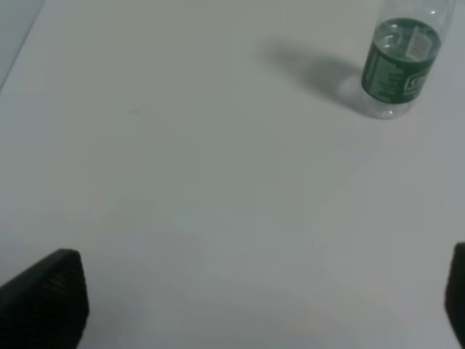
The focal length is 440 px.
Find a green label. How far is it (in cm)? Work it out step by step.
Position in the image: (400, 62)
Endpoints: (387, 102), (413, 20)
Apparent size = √((413 − 387)² + (102 − 20)²) = 86 px
Actual size ≈ 8.0 cm
Depth = focal length × actual size / apparent size = 440 × 8.0 / 86 = 40.9 cm
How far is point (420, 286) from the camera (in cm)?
34.2
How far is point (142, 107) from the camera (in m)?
0.468
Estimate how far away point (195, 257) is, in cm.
36.0
